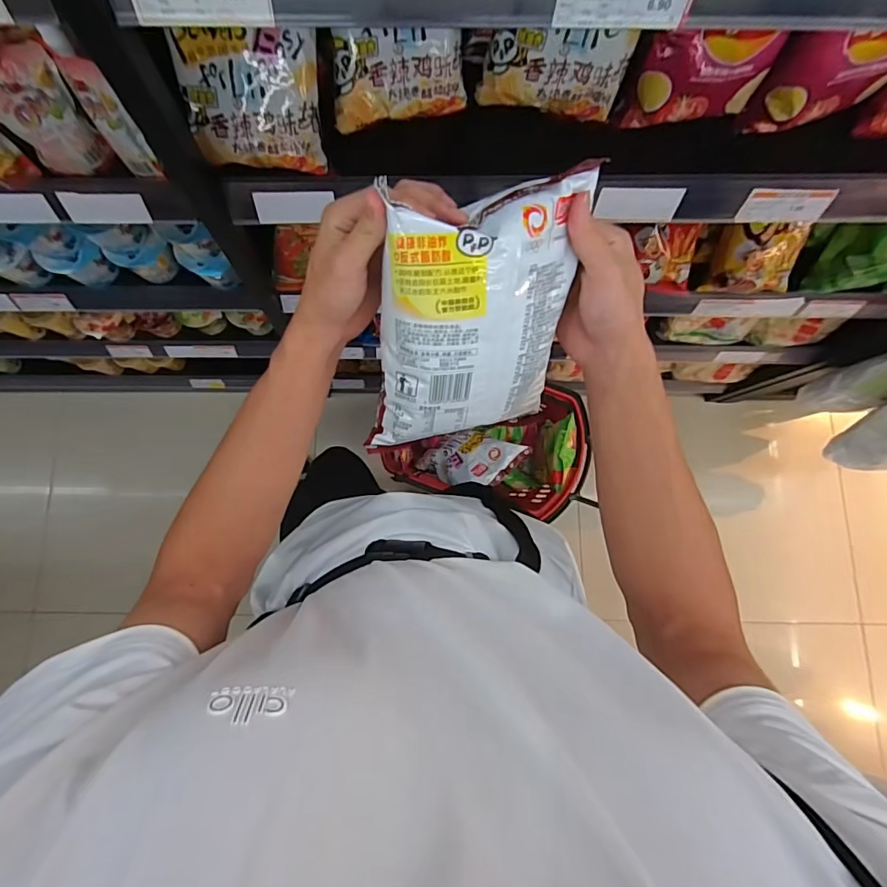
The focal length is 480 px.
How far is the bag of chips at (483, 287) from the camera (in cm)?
35.9
